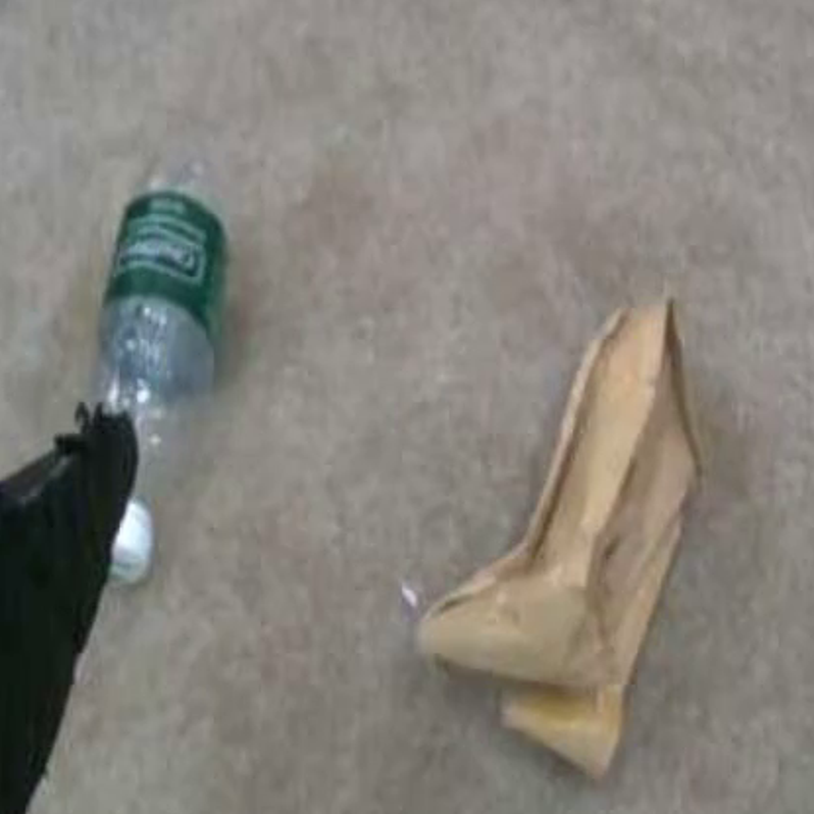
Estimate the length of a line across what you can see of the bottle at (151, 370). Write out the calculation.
Actual size ≈ 5.4 cm
Opposite edges: (101, 365), (212, 376)
Size in the image = √((212 - 101)² + (376 - 365)²) = 112 px
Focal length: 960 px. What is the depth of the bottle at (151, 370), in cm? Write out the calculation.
Distance from the camera = focal length · actual size / size in the image = 960 · 5.4 / 112 = 46.3 cm
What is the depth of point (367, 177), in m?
0.578
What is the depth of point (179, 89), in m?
0.635
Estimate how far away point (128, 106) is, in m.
0.629
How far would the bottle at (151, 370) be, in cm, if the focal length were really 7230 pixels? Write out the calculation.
Distance from the camera = focal length · actual size / size in the image = 7230 · 5.4 / 112 = 348.6 cm
